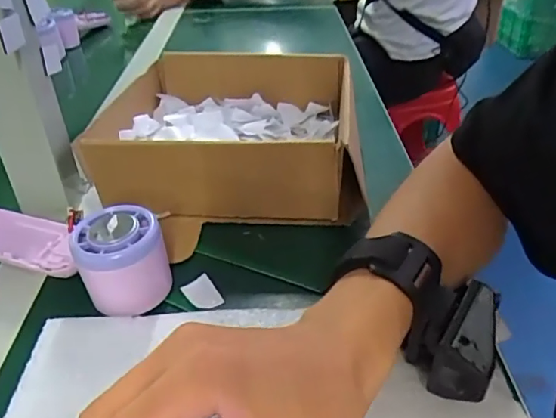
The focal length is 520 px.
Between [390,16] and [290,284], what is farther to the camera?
[390,16]

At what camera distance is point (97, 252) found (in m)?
0.32

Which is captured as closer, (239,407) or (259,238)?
(239,407)

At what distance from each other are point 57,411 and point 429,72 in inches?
52.70

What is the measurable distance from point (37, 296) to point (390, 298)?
237mm

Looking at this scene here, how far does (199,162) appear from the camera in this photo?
39.1 cm

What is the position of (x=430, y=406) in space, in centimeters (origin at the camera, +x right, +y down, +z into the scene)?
(8.0, 10.3, 27.2)

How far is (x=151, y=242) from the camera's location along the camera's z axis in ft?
1.08

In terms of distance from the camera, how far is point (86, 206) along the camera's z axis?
1.433ft

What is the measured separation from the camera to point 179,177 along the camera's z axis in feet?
1.31

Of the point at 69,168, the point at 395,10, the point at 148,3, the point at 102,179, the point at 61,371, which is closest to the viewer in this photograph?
the point at 61,371

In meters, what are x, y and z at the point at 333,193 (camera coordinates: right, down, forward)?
(0.043, -0.012, 0.400)

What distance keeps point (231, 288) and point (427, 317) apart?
140mm

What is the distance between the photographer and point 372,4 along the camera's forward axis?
1309 mm

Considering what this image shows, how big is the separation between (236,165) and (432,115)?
45.06 inches

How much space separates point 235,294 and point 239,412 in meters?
0.17

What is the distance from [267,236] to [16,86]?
0.21 m

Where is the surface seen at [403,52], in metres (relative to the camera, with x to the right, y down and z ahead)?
(0.304, -0.380, 1.272)

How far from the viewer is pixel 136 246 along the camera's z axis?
32.2cm

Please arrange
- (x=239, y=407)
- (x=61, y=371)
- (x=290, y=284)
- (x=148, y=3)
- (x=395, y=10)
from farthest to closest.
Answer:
(x=395, y=10) > (x=148, y=3) > (x=290, y=284) > (x=61, y=371) > (x=239, y=407)

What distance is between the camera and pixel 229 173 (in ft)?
1.30

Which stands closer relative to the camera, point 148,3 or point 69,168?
point 69,168

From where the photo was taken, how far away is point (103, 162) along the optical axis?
39.6 cm
